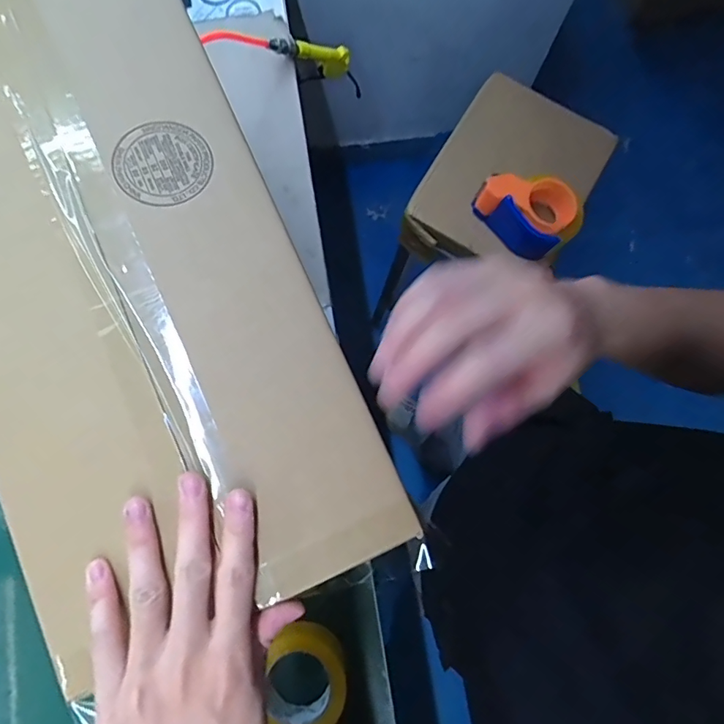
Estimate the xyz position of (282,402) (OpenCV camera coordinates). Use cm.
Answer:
(-4.9, 2.5, 29.7)

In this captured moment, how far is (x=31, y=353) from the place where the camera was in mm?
284

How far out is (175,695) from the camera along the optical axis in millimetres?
225

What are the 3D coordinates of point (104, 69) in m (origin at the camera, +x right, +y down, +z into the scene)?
(-0.171, -0.194, 0.317)

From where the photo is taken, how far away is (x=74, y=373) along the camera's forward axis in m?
0.282

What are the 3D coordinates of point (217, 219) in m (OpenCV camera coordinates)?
(-0.092, -0.090, 0.303)

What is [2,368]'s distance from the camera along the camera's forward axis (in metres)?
0.284

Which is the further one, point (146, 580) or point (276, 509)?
point (276, 509)

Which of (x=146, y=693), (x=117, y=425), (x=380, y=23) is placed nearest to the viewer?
(x=146, y=693)

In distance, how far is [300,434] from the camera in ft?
0.972

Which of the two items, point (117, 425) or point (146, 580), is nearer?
point (146, 580)

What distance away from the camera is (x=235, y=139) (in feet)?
1.052

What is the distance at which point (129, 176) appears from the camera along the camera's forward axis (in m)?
0.303

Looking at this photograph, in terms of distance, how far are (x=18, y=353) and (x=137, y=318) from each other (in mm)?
75

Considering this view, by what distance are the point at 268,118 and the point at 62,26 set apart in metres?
0.379

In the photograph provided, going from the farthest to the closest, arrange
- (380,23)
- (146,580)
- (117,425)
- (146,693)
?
1. (380,23)
2. (117,425)
3. (146,580)
4. (146,693)

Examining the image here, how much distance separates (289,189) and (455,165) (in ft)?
0.873

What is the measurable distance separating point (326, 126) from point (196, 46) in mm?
1162

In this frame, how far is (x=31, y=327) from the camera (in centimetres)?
28.4

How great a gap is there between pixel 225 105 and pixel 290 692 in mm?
643

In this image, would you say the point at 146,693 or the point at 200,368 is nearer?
the point at 146,693

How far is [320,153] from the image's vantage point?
146.2 centimetres

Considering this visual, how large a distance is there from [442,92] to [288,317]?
123.1 centimetres
